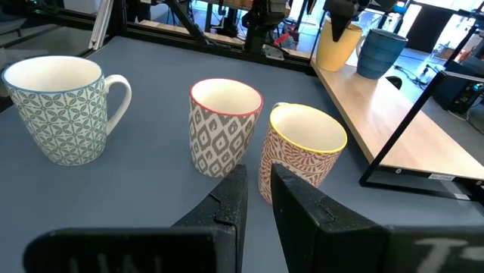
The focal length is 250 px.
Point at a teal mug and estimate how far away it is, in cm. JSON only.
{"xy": [54, 101], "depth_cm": 22.3}
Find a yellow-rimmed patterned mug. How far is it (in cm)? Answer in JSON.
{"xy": [306, 137], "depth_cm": 28.0}
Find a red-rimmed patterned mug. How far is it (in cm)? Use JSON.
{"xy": [225, 101], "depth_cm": 30.1}
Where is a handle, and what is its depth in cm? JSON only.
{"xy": [115, 79], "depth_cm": 27.4}
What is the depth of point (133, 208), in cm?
26.0
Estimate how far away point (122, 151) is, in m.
0.320
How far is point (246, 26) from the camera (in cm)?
67.9
